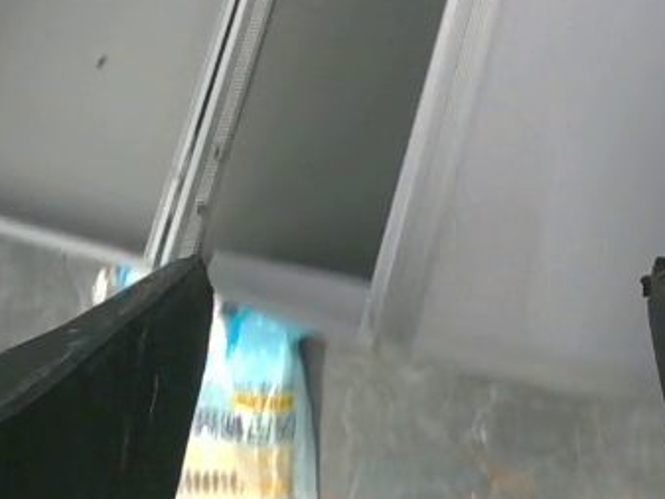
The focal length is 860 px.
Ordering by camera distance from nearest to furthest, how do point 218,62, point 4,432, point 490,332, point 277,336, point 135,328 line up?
point 4,432, point 135,328, point 490,332, point 218,62, point 277,336

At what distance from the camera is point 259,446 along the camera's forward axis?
352mm

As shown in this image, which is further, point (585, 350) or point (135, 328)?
point (585, 350)

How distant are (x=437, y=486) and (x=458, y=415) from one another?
30 mm

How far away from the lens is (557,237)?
0.639 feet

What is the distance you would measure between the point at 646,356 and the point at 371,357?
177 millimetres

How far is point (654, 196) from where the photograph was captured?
8.14 inches

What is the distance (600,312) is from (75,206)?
0.883 ft

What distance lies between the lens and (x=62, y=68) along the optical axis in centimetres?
40.6

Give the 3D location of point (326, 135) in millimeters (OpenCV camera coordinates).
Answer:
(-2, -48, 356)

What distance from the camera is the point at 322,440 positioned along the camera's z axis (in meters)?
0.371

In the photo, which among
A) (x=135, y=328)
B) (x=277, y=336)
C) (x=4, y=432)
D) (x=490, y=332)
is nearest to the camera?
(x=4, y=432)

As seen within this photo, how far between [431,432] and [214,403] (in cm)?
8.9

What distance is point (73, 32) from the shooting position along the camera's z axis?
0.405 metres

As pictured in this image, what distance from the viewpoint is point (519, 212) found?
190 mm

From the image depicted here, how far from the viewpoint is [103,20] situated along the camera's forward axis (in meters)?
0.399

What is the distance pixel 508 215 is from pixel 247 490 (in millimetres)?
207

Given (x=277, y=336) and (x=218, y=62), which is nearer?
(x=218, y=62)

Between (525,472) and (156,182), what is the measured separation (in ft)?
0.648

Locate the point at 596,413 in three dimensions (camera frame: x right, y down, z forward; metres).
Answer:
(0.110, 0.068, 0.348)

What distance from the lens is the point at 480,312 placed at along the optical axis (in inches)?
7.32

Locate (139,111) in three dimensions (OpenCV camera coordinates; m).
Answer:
(-0.084, -0.061, 0.384)

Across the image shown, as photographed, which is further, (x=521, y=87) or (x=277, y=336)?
(x=277, y=336)
